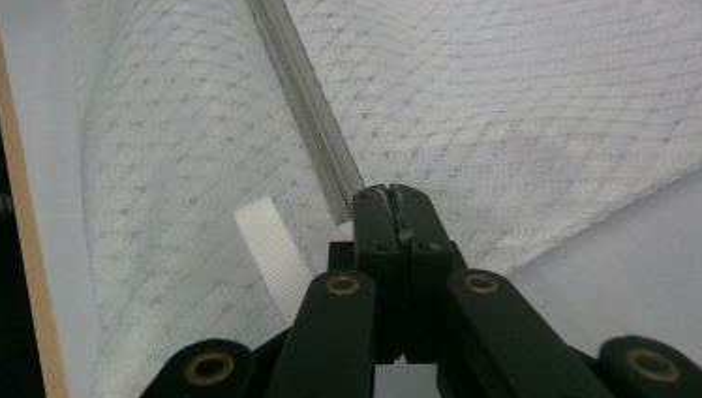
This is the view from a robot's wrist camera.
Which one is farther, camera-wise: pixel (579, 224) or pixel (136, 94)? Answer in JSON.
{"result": "pixel (136, 94)"}
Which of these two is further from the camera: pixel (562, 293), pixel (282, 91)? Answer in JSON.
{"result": "pixel (282, 91)"}
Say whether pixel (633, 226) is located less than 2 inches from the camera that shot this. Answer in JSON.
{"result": false}
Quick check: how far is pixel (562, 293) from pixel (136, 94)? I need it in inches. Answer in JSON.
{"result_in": 5.4}
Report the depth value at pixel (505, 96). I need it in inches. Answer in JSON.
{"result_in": 4.8}
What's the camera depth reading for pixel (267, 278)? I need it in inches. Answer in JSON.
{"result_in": 3.5}
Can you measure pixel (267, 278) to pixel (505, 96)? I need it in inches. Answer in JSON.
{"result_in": 3.4}
